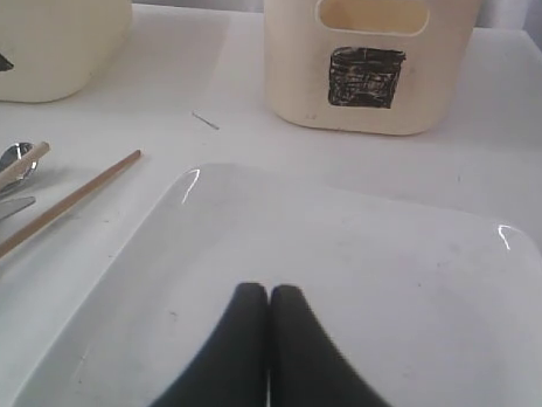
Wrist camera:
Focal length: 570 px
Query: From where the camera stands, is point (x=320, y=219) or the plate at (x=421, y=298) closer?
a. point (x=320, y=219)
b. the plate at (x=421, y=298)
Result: b. the plate at (x=421, y=298)
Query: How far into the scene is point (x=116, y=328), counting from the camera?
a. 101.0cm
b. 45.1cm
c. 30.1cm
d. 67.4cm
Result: c. 30.1cm
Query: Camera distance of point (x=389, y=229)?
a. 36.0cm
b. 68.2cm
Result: a. 36.0cm
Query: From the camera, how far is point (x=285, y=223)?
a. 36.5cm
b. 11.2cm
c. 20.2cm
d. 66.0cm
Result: a. 36.5cm
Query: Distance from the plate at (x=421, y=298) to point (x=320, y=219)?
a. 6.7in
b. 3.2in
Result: b. 3.2in
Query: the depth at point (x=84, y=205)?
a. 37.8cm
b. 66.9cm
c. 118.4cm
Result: a. 37.8cm
